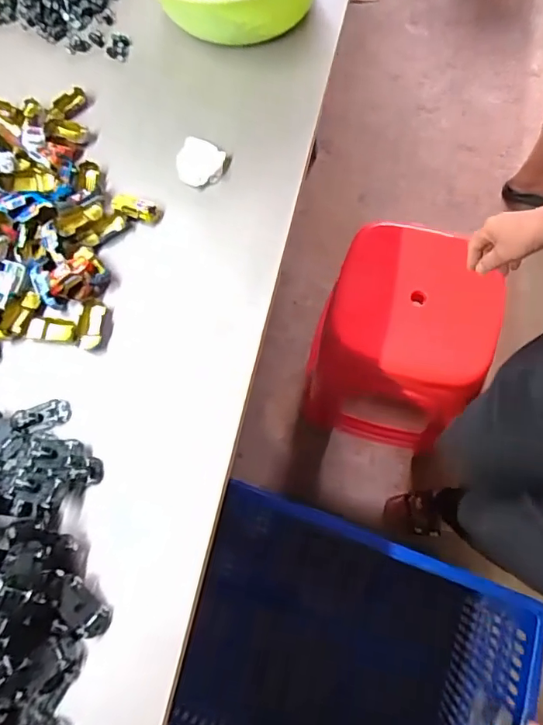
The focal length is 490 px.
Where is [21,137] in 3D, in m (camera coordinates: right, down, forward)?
(-0.339, -0.317, 0.682)

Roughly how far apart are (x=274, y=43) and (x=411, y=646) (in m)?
1.227

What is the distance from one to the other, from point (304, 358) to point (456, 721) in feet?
2.712

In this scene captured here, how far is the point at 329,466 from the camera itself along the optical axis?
1253 mm

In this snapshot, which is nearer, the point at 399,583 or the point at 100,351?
the point at 100,351

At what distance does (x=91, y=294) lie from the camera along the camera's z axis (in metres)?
0.636

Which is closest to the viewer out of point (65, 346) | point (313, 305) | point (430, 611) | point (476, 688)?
point (65, 346)

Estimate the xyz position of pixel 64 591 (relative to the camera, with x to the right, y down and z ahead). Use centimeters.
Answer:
(-19.9, 22.1, 53.2)

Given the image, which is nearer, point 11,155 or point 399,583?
point 11,155

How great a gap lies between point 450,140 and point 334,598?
53.93 inches

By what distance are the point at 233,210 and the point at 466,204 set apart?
1070mm

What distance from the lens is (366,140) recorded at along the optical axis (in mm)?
1531

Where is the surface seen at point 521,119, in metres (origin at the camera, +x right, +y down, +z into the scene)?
(0.821, -0.797, 1.439)

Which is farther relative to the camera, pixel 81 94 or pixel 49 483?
pixel 81 94

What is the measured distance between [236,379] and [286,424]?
62.4 centimetres

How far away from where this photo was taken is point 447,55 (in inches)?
61.04

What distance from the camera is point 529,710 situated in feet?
2.306

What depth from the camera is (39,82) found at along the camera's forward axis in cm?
75.8

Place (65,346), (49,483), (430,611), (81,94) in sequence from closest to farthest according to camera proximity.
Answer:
1. (49,483)
2. (65,346)
3. (81,94)
4. (430,611)

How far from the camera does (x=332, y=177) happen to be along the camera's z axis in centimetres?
150.1

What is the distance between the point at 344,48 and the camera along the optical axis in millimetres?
1565

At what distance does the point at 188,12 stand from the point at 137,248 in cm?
34.0

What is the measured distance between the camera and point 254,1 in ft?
2.047
